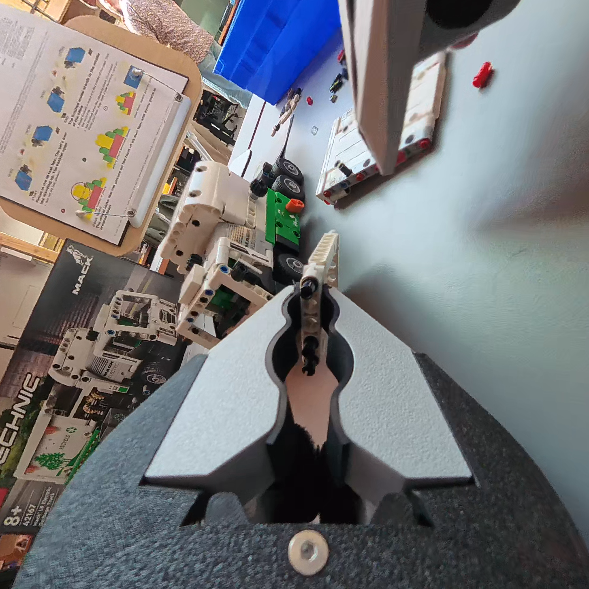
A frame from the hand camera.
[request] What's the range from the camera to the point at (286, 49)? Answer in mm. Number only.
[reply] 477
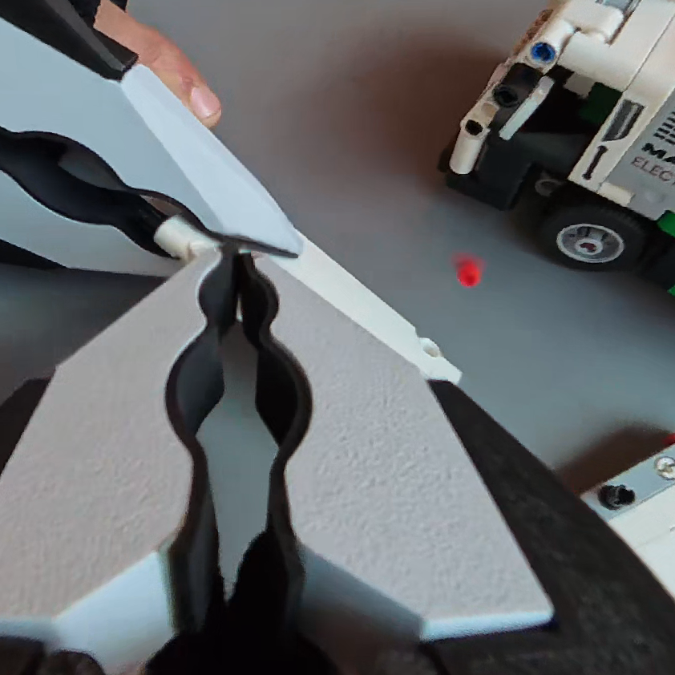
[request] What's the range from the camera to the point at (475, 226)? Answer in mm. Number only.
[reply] 219
